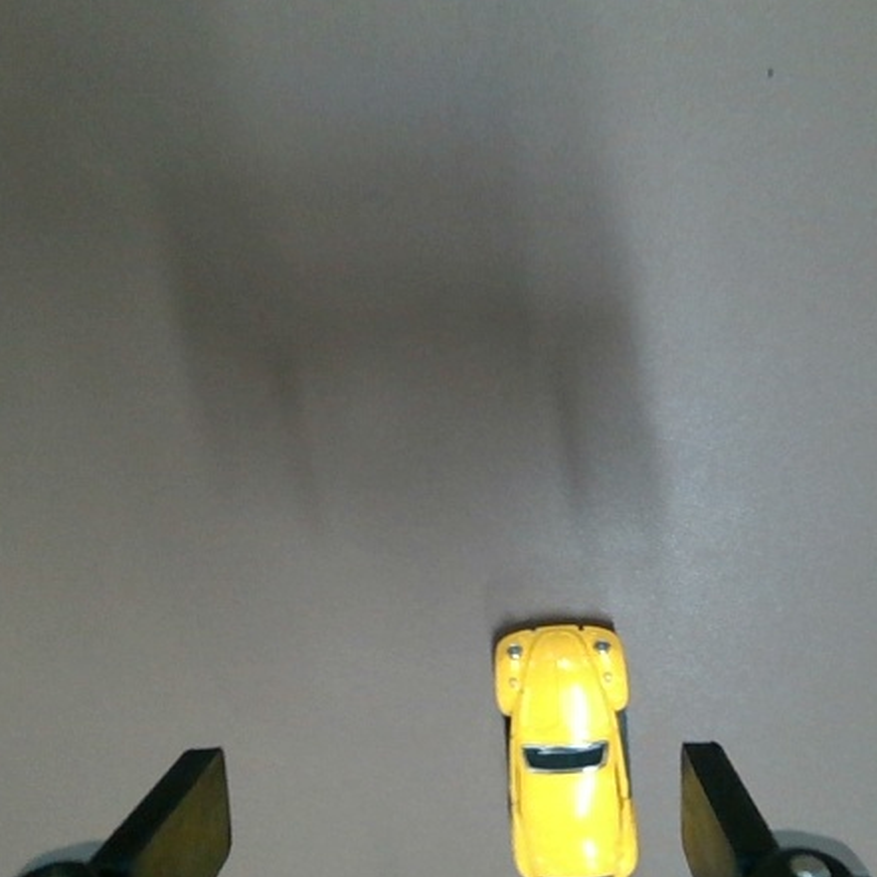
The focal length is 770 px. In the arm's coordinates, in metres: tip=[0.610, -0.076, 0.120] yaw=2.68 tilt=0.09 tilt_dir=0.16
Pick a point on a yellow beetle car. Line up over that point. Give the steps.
Yellow beetle car: at (557, 671)
Spot straight below the gripper: (500, 581)
Gap right in the picture ≈ 0.021 m
Gap up in the picture ≈ -0.017 m
Picture right, in the arm's axes = (cos(yaw), sin(yaw)) = (cos(2.68), sin(2.68)) = (-0.895, 0.445)
Picture up, in the arm's axes = (-sin(yaw), cos(yaw)) = (-0.445, -0.895)
Move = gap right × picture right + gap up × picture up = 0.021 × (-0.895, 0.445) + (-0.017) × (-0.445, -0.895) = (-0.011, 0.025) m
Goal = tip + move = (0.610, -0.076) + (-0.011, 0.025) = (0.599, -0.051) m
Length of the move = √((-0.011)² + 0.025²) = 0.027 m
Already lined up (within 0.02 m)? 0.027 ≥ 0.02, so no
